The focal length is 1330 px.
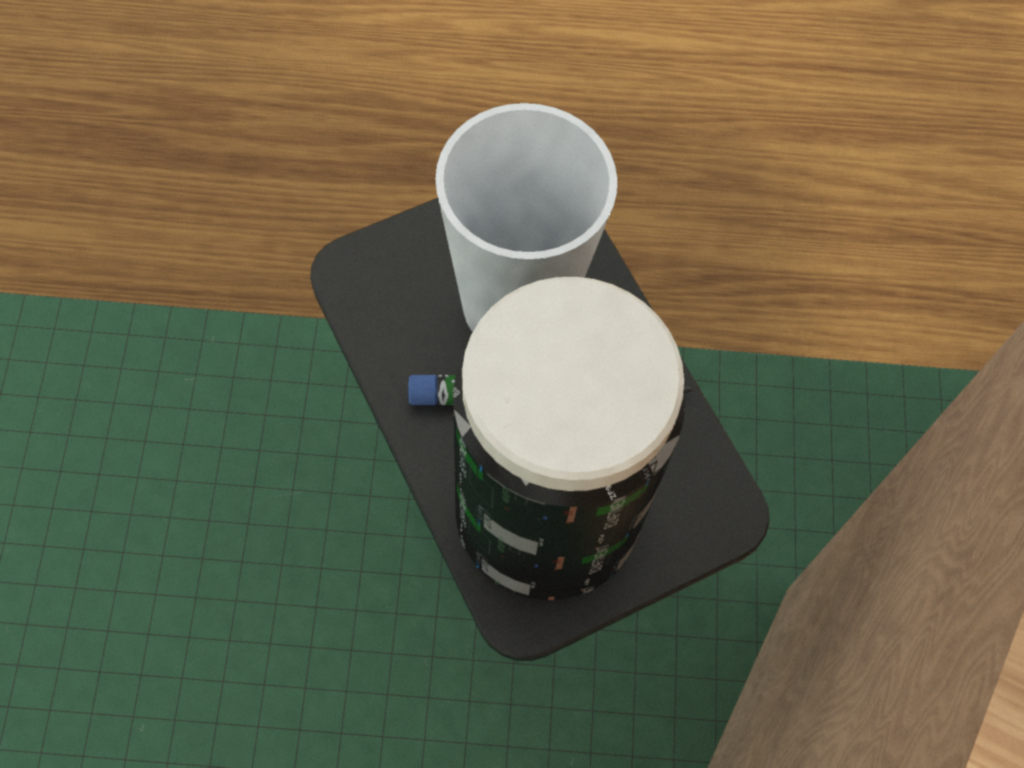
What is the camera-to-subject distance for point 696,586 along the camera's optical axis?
2.439 ft

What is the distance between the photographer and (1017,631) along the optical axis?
27.1cm

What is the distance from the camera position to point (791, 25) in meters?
1.712

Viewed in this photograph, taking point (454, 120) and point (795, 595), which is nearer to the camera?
point (795, 595)

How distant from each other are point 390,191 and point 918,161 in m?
0.651

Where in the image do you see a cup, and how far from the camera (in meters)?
(522,200), 0.590 meters

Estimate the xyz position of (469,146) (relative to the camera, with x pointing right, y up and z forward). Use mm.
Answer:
(-17, 97, 542)

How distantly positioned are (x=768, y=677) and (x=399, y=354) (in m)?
0.234

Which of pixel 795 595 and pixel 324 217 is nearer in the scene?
pixel 795 595

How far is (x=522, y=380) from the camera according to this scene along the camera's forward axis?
1.452 feet

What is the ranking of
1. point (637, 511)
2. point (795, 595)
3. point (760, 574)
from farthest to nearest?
point (760, 574)
point (795, 595)
point (637, 511)

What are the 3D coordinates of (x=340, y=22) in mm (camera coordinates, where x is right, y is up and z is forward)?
(-219, 461, 1690)

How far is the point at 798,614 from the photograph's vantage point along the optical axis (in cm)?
64.0

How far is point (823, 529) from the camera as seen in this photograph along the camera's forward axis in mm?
759

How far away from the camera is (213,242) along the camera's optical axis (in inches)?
61.33

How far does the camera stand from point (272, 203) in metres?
1.581

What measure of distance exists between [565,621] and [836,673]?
142 millimetres

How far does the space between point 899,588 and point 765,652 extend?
29.3 cm
